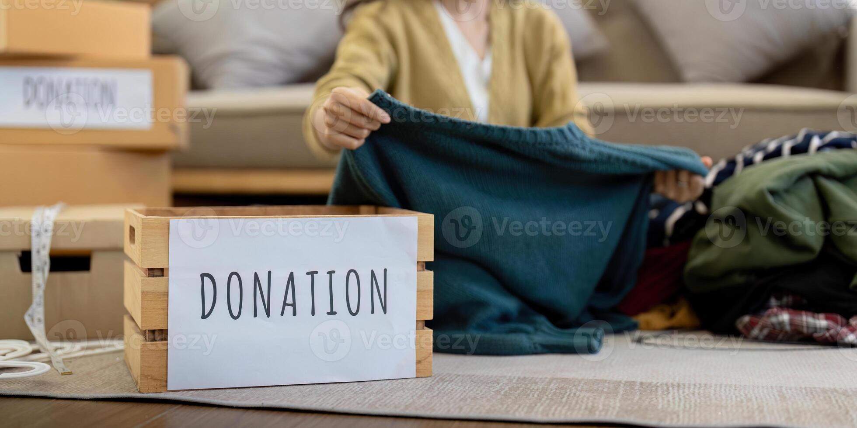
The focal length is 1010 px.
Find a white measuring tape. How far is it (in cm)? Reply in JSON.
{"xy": [41, 279], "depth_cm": 135.8}
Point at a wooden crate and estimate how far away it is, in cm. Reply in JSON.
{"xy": [158, 275], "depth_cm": 113.7}
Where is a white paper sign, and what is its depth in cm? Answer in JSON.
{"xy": [304, 307], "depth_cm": 116.6}
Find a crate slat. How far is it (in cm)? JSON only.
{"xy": [158, 226], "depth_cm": 112.4}
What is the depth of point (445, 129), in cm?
131.8
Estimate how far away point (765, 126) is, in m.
1.877
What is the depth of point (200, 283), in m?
1.136
